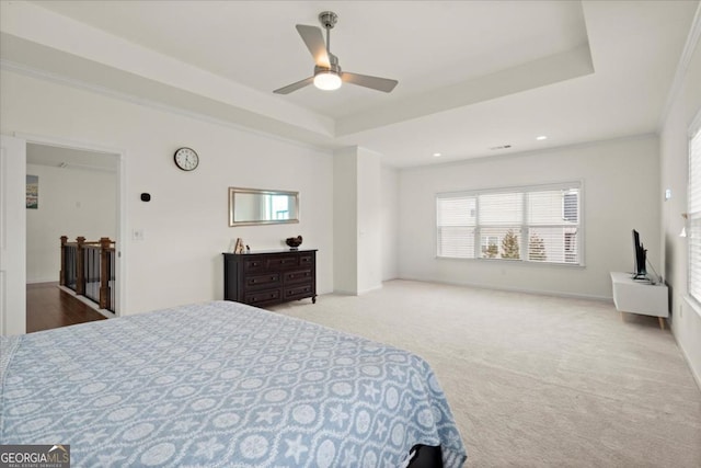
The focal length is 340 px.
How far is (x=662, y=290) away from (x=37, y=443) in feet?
17.0

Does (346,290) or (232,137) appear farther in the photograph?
(346,290)

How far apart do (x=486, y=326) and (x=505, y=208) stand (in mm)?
3220

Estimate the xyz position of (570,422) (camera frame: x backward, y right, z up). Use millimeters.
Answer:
(-2057, 1338, -1148)

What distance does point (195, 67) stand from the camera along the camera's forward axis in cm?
362

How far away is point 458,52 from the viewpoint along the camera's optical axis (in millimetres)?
3320

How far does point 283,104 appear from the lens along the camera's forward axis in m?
4.54

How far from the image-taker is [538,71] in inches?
135

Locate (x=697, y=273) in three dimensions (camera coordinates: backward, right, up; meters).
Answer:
(-2.75, 2.82, -0.32)

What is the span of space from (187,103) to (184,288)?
2.22 metres

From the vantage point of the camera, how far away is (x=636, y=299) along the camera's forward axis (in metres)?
3.95

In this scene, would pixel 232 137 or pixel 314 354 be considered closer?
pixel 314 354

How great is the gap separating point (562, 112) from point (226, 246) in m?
4.66

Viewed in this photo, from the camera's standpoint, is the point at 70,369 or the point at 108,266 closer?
the point at 70,369

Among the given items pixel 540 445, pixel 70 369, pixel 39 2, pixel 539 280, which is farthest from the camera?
pixel 539 280

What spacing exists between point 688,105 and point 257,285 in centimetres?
484

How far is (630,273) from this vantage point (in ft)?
16.4

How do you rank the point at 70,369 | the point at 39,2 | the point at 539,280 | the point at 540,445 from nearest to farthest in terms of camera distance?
the point at 70,369 < the point at 540,445 < the point at 39,2 < the point at 539,280

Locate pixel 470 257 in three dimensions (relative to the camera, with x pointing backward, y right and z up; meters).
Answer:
(-6.96, 2.47, -0.47)

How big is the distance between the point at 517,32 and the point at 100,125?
4.17m

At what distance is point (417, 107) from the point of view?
434cm

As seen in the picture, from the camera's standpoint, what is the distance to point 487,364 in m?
2.91

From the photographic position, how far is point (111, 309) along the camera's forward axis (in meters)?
4.52
